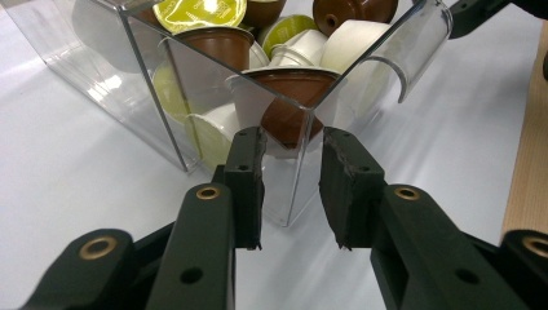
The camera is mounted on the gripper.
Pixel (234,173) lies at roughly 7.5cm from the camera.
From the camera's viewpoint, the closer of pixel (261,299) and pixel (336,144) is pixel (336,144).
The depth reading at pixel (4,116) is 21.7cm.
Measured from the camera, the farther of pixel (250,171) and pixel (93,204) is pixel (93,204).
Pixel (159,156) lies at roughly 19.9cm from the camera.
